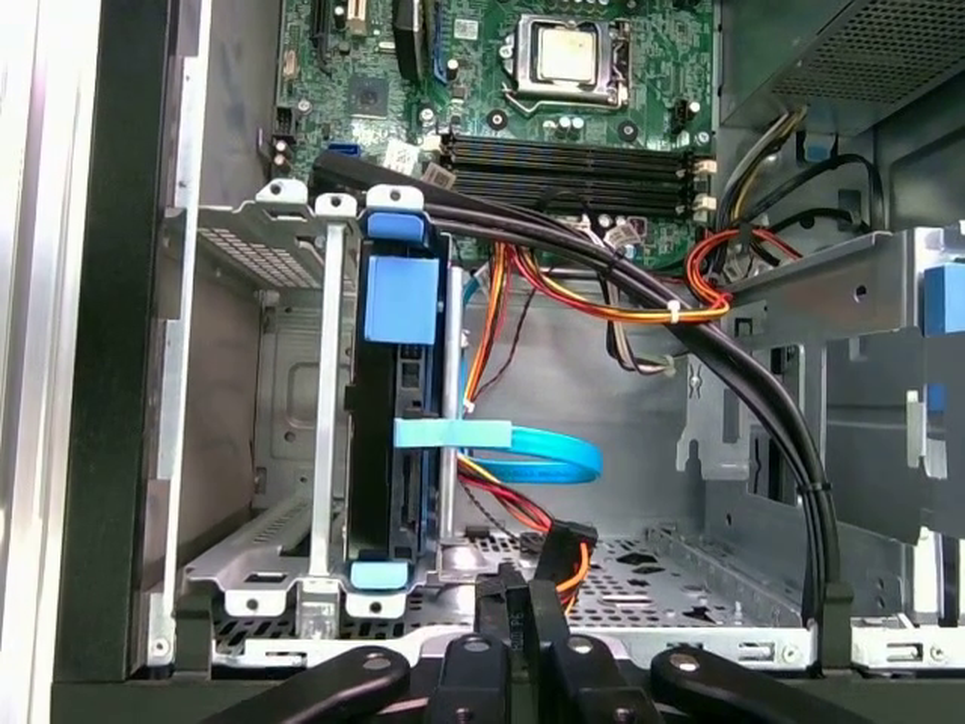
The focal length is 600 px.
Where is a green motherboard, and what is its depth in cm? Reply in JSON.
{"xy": [347, 97], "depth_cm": 32.4}
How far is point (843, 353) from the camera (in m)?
0.225
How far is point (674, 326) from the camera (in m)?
0.251
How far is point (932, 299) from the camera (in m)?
0.185
